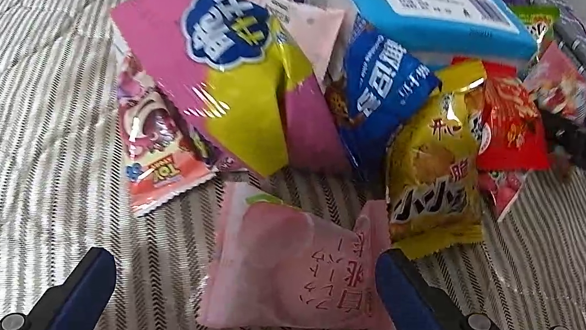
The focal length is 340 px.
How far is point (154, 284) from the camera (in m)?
0.124
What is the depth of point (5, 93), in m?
0.181
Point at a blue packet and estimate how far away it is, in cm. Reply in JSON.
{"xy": [384, 95], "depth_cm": 12.4}
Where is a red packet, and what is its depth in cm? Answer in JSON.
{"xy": [510, 117], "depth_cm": 13.0}
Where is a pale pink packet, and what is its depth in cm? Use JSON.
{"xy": [296, 271], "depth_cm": 11.1}
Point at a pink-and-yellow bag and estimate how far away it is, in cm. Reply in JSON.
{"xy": [235, 84], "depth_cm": 11.2}
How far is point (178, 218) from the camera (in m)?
0.140
